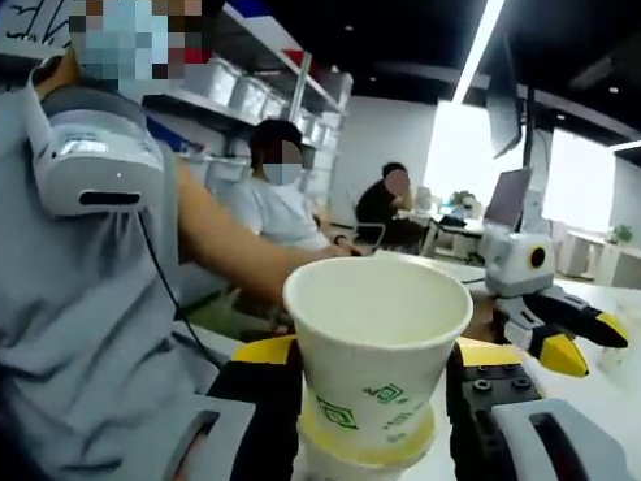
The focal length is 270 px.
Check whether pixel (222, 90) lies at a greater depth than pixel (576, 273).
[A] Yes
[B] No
B

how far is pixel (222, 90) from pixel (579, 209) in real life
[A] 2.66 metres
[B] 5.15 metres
B

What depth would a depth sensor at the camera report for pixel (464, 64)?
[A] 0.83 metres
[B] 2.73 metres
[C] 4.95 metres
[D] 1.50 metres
B

